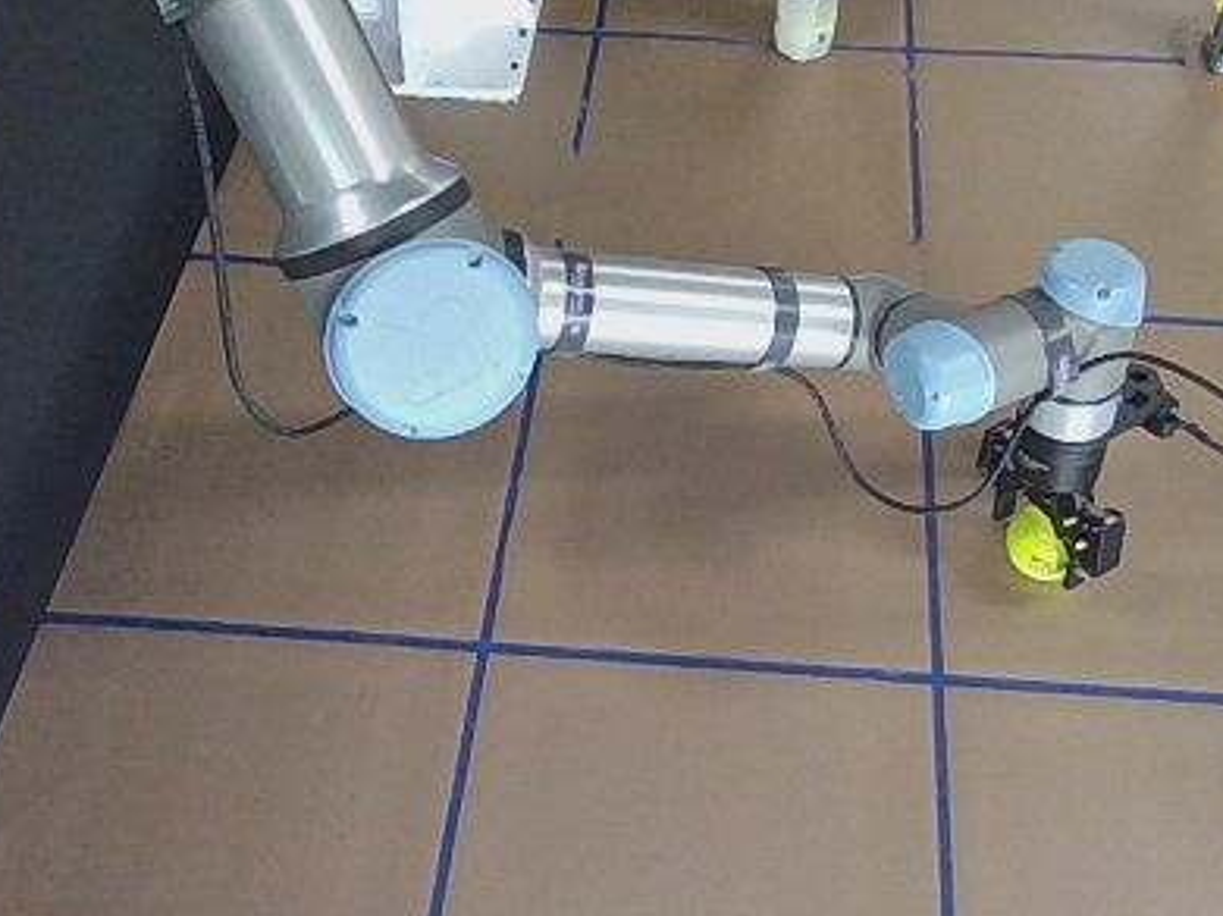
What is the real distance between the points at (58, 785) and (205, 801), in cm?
12.6
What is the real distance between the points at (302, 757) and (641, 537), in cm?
34.1
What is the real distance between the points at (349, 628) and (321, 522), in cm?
11.3
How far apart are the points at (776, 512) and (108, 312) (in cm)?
78.1
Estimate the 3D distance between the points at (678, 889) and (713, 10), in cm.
104.0
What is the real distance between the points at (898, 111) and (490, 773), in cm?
87.1
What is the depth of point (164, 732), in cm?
98.1
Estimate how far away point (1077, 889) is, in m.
0.912
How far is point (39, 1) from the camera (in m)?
1.080
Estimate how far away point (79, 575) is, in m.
1.058
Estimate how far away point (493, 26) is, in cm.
143.4
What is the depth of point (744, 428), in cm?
114.8
